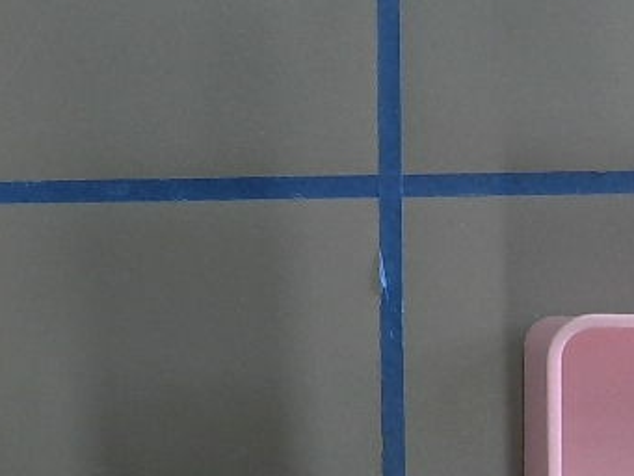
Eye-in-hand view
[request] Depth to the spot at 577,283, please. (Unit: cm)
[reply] It's about 37cm away.
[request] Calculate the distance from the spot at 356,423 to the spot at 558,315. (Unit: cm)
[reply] approx 10cm
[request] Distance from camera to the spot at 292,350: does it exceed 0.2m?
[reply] Yep
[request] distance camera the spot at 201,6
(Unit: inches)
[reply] Maybe 15in.
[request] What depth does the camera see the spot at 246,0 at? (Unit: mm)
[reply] 381mm.
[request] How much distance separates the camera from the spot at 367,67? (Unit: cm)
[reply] Looks like 38cm.
